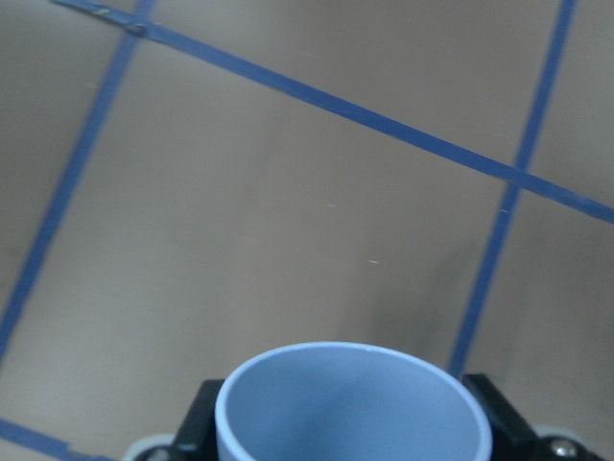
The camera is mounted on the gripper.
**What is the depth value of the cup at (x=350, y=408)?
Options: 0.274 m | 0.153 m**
0.153 m

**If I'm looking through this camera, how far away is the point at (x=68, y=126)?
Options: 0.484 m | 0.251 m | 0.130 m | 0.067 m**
0.251 m

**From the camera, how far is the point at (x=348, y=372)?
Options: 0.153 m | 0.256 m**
0.153 m

